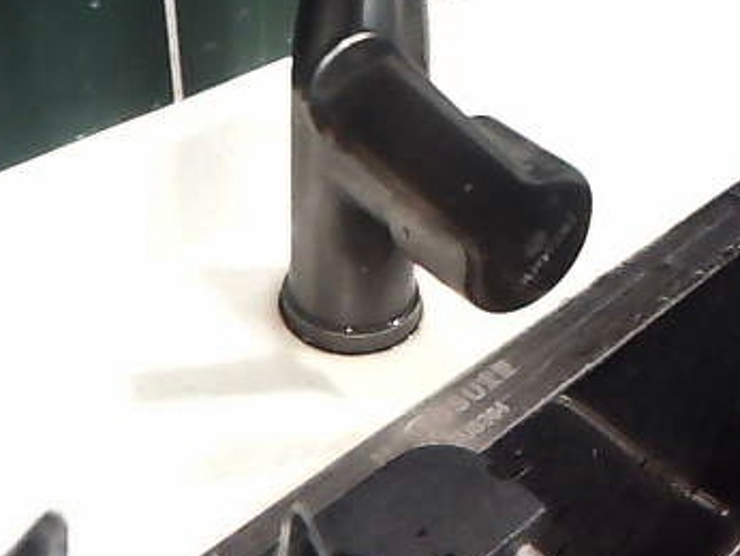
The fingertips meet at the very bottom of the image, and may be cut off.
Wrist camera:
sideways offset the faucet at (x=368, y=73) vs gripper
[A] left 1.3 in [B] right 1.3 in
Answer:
B
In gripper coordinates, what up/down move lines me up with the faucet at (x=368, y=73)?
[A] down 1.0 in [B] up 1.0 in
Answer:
A
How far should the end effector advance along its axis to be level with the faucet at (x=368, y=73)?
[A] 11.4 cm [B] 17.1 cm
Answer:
B
